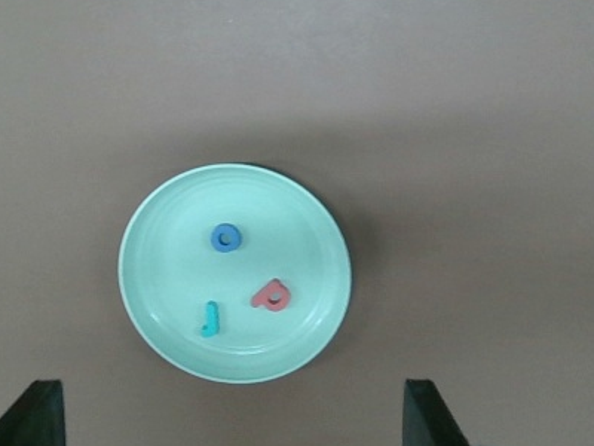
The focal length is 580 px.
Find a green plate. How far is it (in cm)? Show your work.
Location: (173, 272)
Edge pixels: (119, 273), (349, 273)
Apparent size = 349 − 119 = 230 px
Real size ≈ 19.5 cm
Depth = focal length × real size / apparent size = 580 × 19.5 / 230 = 49.2 cm
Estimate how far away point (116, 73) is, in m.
0.487
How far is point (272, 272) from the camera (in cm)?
50.1
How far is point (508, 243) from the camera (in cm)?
49.0
